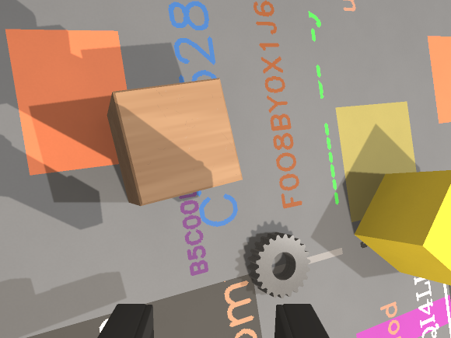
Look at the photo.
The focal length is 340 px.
Question: Can you estimate how far the gear @ x=290, y=270 is from the cube @ x=173, y=140?
A. 10.2 centimetres
B. 18.5 centimetres
C. 60.0 centimetres
D. 33.3 centimetres
Answer: A. 10.2 centimetres

Question: Note to self: check how much farther the gear @ x=290, y=270 is from the camera than the cube @ x=173, y=140.
A. 5.6 centimetres
B. 8.1 centimetres
C. 3.9 centimetres
Answer: A. 5.6 centimetres

Question: Report the point-to-point distance between pixel x=162, y=244 and pixel x=310, y=40.
A. 29.1 centimetres
B. 58.6 centimetres
C. 7.2 centimetres
D. 14.5 centimetres
Answer: D. 14.5 centimetres

Question: What's the distance to pixel x=54, y=94 from the camera position?
A. 15.0 centimetres
B. 10.6 centimetres
C. 21.1 centimetres
D. 7.5 centimetres
Answer: A. 15.0 centimetres

Question: Say how far pixel x=54, y=94 is from pixel x=43, y=297.
A. 1.2 centimetres
B. 8.8 centimetres
C. 2.4 centimetres
D. 4.6 centimetres
Answer: B. 8.8 centimetres

Question: So how far away from us is pixel x=43, y=297 in this picture?
A. 22.6 centimetres
B. 56.3 centimetres
C. 35.7 centimetres
D. 14.3 centimetres
Answer: D. 14.3 centimetres

Question: Tell me the distance between pixel x=239, y=285 and pixel x=214, y=164.
A. 13.9 centimetres
B. 7.9 centimetres
Answer: B. 7.9 centimetres

Question: From this vantage point, how far off is pixel x=208, y=173?
A. 13.0 centimetres
B. 18.8 centimetres
C. 27.1 centimetres
Answer: A. 13.0 centimetres

